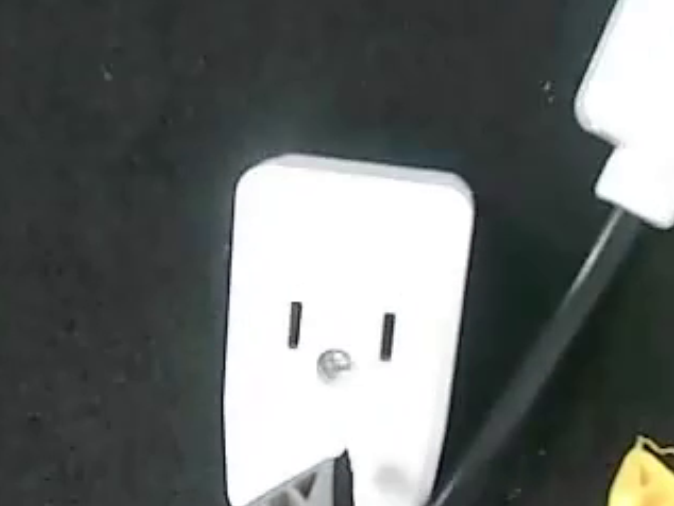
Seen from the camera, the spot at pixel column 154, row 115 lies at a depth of seventeen centimetres.
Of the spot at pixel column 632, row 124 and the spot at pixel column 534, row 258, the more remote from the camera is the spot at pixel column 534, row 258.
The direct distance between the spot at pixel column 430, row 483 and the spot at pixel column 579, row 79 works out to seven centimetres.
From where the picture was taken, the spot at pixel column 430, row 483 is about fourteen centimetres away.
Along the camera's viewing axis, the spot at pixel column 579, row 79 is sixteen centimetres out.
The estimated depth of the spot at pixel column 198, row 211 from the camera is seventeen centimetres.
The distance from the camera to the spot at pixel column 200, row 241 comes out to seventeen centimetres.
